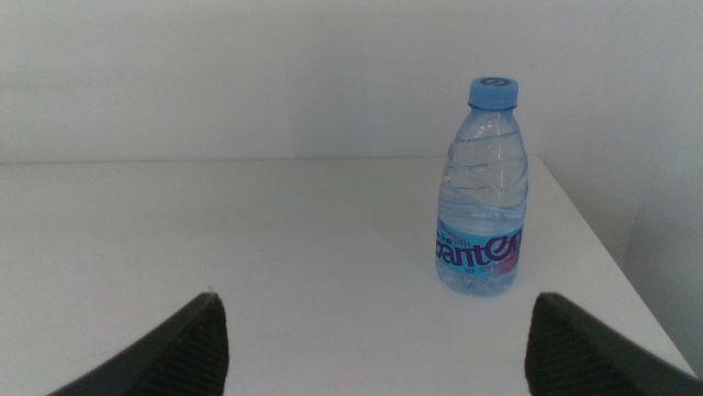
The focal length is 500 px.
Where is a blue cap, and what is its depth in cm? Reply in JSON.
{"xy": [494, 89], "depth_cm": 33.4}
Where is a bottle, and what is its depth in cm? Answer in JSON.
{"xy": [481, 205], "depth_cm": 36.3}
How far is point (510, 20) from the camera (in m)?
0.557
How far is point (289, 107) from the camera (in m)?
0.610
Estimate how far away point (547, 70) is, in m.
0.583
